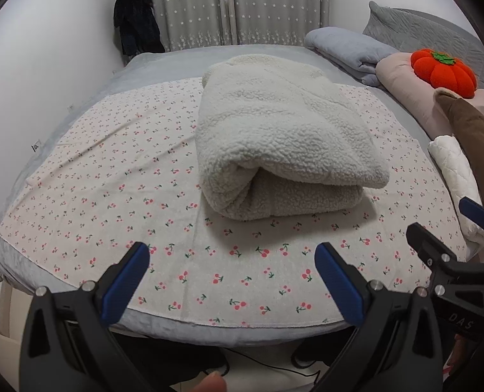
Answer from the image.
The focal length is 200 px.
the white cherry-print sheet @ (112,185) depth estimate ... 309 millimetres.
distance from the thick cream fleece garment @ (280,138) to the white cherry-print sheet @ (112,185) ... 311 millimetres.
the thick cream fleece garment @ (280,138) depth value ... 177 millimetres.
closest between the point at (149,62) and the point at (125,287) ... The point at (125,287).
the point at (261,251)/the point at (336,157) closer to camera ... The point at (336,157).
lens-to-point at (265,311) distance ... 182 millimetres.
camera depth of the point at (93,181) ... 319 millimetres.
